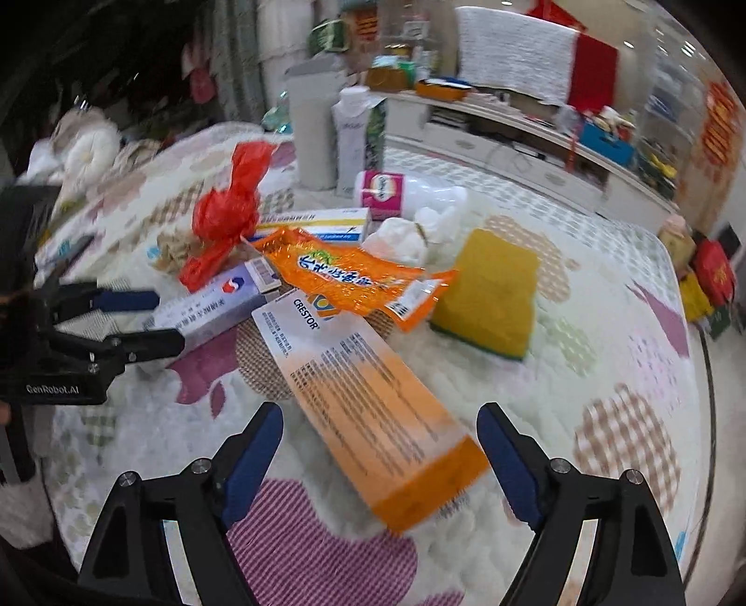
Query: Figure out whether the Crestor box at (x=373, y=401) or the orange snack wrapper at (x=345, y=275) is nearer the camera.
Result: The Crestor box.
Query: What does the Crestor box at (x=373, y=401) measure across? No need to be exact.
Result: ~5 centimetres.
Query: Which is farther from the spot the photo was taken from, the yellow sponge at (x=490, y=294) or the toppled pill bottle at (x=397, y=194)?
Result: The toppled pill bottle.
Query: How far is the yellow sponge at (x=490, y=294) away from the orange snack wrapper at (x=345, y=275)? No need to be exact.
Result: ~9 centimetres.
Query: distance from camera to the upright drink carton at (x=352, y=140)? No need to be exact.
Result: ~25 centimetres.
